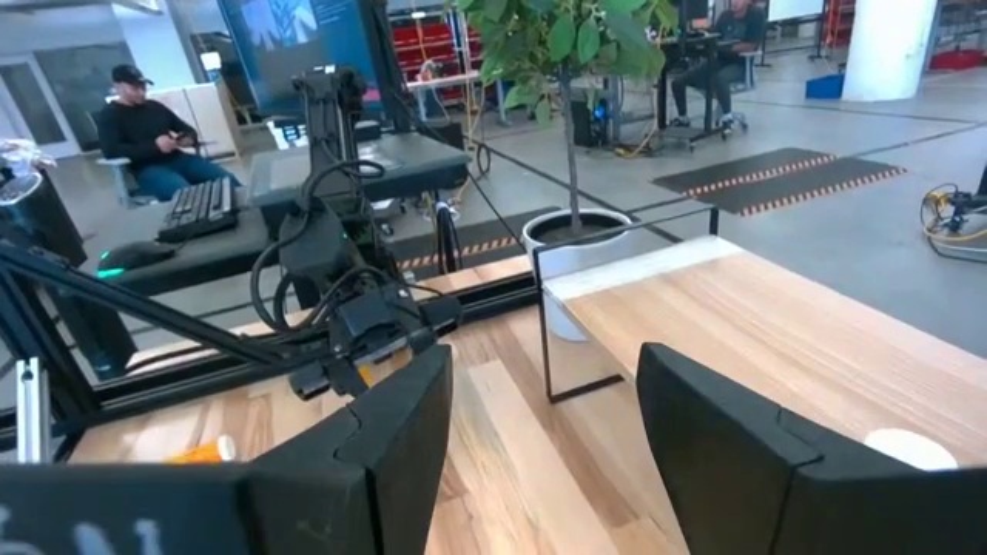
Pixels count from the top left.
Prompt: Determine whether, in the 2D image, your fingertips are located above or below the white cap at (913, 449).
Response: Above

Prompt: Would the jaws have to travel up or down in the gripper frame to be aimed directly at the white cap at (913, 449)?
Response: Down

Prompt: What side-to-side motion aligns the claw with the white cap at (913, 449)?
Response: Right: 204 millimeters

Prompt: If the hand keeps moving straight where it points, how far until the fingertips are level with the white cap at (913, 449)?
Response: About 114 millimeters

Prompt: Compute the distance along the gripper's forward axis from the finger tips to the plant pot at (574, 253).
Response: About 430 millimeters

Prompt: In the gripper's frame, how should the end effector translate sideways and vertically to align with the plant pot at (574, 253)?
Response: Right: 70 millimeters, down: 111 millimeters

